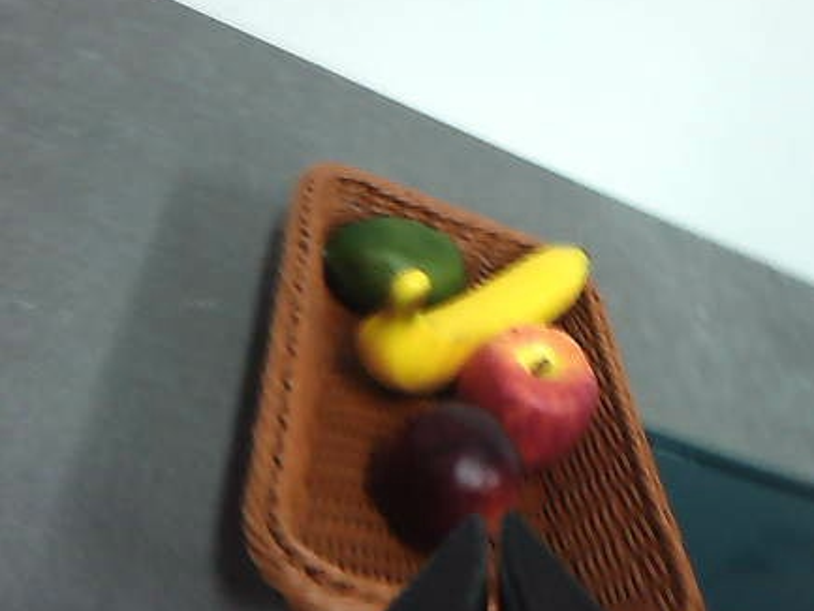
[request] Estimate how far from the lens the red apple at <531, 375> is. Tell me briefly.
[reply] Close to 40.9 centimeters.
[request] how far ahead along the gripper direction is the green fruit
Tell me briefly.
[reply] That'd be 34.0 centimeters.
[request] What is the lateral distance, with direction, from the gripper tips to the red apple at <531, 375>? Tell me briefly.
[reply] Approximately 1.7 centimeters right.
[request] Please report the distance between the fingertips and the banana. Tell me briefly.
[reply] Around 27.7 centimeters to the banana.
[request] Verify: TCP axis passes within 4 centimeters of the green fruit. (Y/N)
[reply] N.
